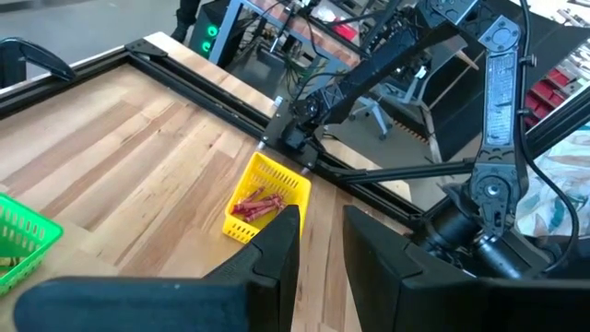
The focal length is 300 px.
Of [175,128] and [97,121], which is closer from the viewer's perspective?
[97,121]

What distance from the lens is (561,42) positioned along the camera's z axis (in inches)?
118.24

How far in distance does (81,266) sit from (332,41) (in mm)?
1508

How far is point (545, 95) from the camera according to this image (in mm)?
4114

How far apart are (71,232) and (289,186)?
1.039 ft

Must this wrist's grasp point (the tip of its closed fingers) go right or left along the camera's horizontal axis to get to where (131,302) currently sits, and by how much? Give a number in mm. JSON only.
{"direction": "left", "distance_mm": 29}

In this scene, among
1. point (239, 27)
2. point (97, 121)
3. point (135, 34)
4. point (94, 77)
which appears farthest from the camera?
point (135, 34)

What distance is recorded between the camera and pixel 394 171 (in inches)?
24.80

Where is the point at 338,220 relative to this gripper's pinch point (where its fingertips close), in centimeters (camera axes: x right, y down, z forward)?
(7.3, 8.5, 48.1)

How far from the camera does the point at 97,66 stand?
510mm

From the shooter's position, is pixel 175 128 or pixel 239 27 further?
pixel 239 27

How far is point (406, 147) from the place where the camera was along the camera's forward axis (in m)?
3.383

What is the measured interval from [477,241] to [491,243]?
1.7 centimetres

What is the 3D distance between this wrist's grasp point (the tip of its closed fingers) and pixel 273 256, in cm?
4.6

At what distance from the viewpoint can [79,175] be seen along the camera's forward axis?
1.269 feet

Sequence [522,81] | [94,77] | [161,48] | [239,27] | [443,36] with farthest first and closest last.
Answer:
[239,27] → [161,48] → [94,77] → [443,36] → [522,81]

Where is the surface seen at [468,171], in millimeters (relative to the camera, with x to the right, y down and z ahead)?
(328, 5, 566)

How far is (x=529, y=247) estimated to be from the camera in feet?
1.256

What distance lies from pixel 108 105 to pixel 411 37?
49.3cm

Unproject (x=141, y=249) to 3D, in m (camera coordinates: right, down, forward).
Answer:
(-0.191, 0.099, 0.364)

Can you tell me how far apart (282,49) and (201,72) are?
80.24 inches

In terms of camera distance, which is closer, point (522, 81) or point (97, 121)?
point (522, 81)

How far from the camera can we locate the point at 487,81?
1.258ft

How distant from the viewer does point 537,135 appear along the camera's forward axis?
0.526m

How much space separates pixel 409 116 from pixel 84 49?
3266mm

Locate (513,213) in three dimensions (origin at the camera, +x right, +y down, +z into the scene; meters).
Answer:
(0.275, 0.057, 0.374)

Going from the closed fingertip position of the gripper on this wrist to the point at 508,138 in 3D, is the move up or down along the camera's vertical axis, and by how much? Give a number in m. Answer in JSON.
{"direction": "up", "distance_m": 0.056}
